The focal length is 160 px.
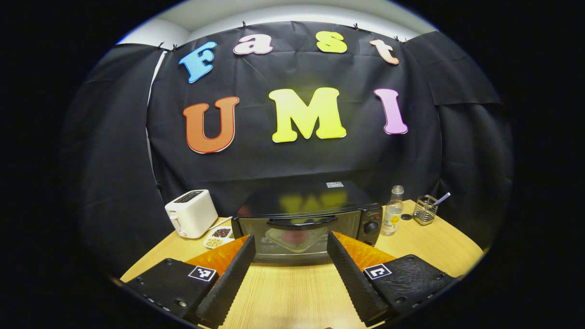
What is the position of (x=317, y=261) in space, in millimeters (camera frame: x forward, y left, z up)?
(319, -65, -281)

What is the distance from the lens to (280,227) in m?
0.267

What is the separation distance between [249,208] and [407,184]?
88.5cm

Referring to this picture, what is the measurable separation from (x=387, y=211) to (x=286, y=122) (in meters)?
0.612

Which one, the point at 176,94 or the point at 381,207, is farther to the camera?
the point at 176,94

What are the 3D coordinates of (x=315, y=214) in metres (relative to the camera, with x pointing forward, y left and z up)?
(0.284, -0.044, -0.110)

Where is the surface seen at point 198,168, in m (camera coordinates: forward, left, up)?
(0.703, 0.491, -0.017)

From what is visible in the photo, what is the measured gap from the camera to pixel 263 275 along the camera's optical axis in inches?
11.61

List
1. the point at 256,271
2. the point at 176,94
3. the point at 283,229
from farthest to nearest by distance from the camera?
the point at 176,94 → the point at 256,271 → the point at 283,229

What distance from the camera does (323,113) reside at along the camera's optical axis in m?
0.721

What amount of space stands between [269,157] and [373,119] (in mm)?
582

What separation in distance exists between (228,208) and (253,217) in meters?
0.537

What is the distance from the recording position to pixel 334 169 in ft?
2.368

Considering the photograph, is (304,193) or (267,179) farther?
(267,179)

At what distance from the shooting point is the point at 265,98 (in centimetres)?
70.4

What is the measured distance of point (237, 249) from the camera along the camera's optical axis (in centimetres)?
10.6

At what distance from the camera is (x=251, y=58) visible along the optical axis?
65.5cm

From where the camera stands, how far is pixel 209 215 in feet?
1.821

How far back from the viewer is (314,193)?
0.402 m

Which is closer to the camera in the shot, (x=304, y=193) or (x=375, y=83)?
(x=304, y=193)

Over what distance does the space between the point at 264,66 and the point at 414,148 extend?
101.5 centimetres

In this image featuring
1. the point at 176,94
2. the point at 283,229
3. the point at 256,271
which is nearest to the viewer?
the point at 283,229

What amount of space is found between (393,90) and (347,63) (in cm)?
32.4
